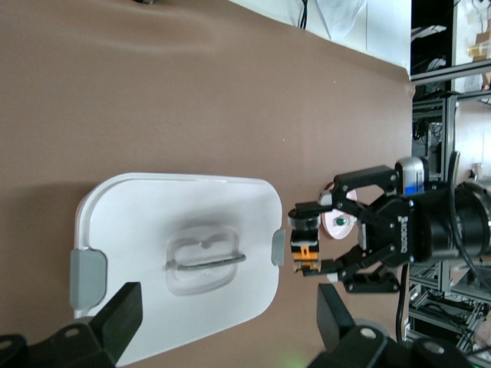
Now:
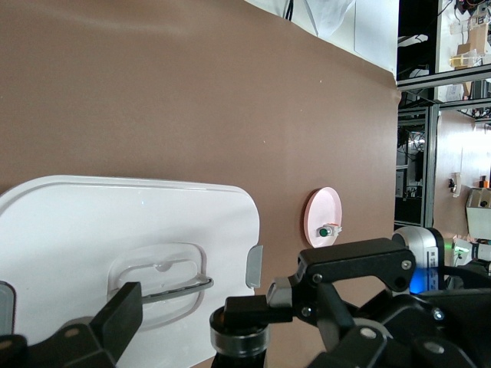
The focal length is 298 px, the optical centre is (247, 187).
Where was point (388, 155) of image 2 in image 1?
[403, 147]
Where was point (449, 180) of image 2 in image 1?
[470, 171]
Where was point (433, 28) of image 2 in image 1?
[449, 19]
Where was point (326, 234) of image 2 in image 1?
[342, 223]
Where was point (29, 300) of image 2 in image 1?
[115, 265]
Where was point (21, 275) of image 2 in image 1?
[109, 246]
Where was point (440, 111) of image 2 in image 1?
[458, 102]
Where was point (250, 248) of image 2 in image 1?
[274, 232]
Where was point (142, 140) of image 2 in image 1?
[180, 143]
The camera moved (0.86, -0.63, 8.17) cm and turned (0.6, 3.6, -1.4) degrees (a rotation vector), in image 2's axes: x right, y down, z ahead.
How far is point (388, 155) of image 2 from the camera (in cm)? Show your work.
Same point in image 1: (403, 147)
Lens distortion: small
Corrected for the turn = (403, 147) rotated by (-0.6, -3.6, 1.4) degrees = (381, 155)
Shift in x = 381 − 388 = -7 px, too small to triangulate
Depth ≈ 119.9 cm
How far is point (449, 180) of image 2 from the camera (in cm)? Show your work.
Same point in image 1: (470, 171)
Lens distortion: small
Corrected for the turn = (470, 171) rotated by (-0.6, -3.6, 1.4) degrees = (442, 180)
Shift in x = 442 − 449 = -7 px, too small to triangulate
Depth ≈ 196.9 cm
